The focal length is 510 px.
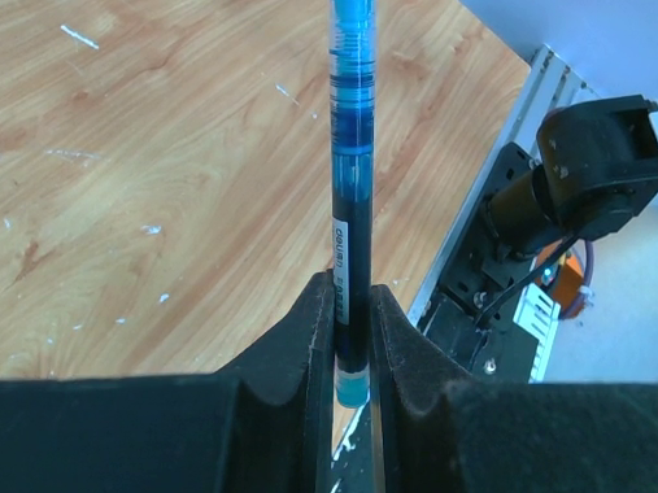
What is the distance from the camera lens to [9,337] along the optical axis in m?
0.260

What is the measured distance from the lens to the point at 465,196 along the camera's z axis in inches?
17.54

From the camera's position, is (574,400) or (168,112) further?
(168,112)

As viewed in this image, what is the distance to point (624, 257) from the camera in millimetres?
519

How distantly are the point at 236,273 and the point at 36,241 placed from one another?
111mm

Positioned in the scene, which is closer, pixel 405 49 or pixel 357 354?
pixel 357 354

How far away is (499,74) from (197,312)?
1.393ft

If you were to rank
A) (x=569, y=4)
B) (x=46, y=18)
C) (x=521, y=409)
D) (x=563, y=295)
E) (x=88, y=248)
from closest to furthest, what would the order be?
(x=521, y=409)
(x=88, y=248)
(x=46, y=18)
(x=563, y=295)
(x=569, y=4)

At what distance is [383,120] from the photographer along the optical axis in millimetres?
437

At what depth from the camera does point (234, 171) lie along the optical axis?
0.352 meters

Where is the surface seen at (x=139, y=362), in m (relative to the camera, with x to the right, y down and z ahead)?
(-0.102, 0.063, 0.282)

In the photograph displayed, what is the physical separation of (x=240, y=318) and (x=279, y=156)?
126mm

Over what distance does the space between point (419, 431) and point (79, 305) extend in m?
0.275

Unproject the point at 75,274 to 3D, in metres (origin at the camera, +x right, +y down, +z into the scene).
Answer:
(-0.138, 0.015, 0.284)

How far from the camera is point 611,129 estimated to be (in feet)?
1.067

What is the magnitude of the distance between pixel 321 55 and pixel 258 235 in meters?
0.187

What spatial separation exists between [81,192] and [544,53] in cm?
56.0

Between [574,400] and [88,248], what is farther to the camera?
[88,248]

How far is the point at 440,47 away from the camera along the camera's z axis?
20.29 inches

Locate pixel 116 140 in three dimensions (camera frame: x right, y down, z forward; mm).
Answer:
(-134, -67, 323)

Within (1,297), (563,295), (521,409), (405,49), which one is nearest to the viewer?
(521,409)

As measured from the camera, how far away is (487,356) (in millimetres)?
382

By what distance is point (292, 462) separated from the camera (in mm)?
66
